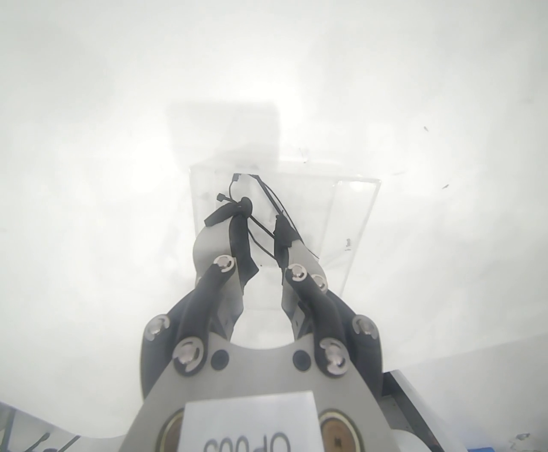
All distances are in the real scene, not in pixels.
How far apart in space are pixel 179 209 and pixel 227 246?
0.061 meters

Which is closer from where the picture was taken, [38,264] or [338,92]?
[338,92]

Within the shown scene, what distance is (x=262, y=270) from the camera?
16.8 centimetres

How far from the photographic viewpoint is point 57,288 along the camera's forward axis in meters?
0.171

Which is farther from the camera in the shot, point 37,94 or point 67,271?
point 67,271

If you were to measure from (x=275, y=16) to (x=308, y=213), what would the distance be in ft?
0.370

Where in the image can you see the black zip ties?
(267, 194)

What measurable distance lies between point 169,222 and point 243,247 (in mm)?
72

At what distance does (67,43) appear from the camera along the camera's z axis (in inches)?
3.95

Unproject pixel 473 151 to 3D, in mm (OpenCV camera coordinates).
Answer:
(142, -49, 129)

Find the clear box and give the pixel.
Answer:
[355, 214]

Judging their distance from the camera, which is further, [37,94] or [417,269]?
[417,269]

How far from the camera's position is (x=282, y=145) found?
0.124 meters

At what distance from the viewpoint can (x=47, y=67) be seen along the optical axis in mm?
105

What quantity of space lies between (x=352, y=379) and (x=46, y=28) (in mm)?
204

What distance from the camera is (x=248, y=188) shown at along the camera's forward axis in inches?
5.34

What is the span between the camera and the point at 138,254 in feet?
0.519

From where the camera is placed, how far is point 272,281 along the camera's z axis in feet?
0.571

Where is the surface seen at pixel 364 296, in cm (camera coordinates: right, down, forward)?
(9.8, 6.9, 18.4)
